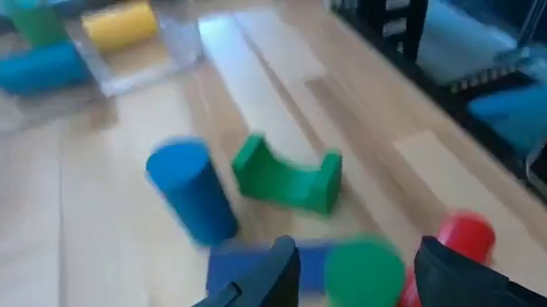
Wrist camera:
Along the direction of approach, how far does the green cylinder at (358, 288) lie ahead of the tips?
6 mm
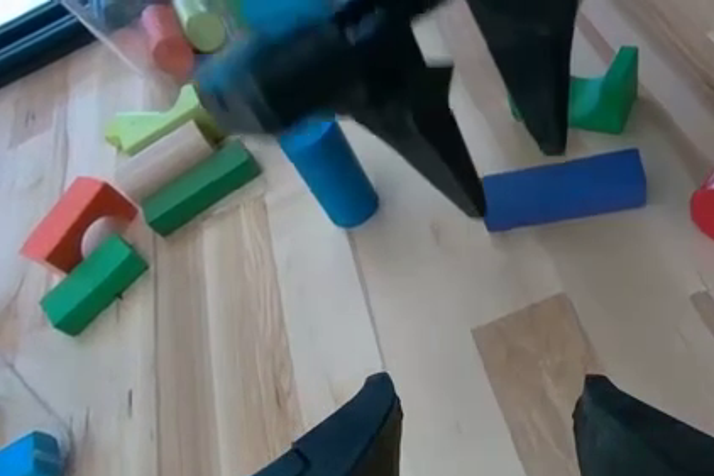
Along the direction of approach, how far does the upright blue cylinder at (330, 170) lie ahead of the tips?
177 mm
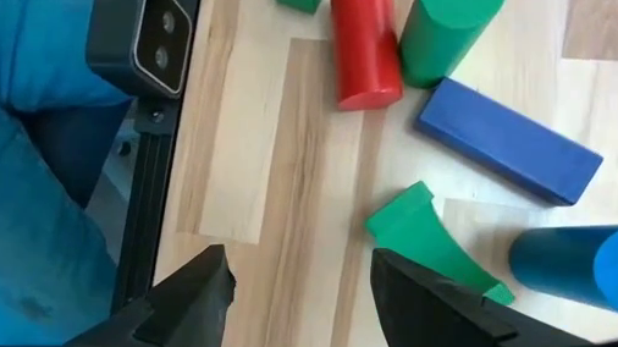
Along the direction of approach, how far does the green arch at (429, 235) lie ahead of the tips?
65 mm
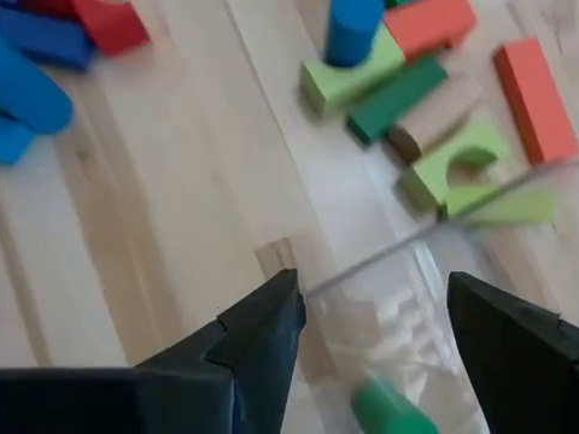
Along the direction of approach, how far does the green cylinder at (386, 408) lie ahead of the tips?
53 mm
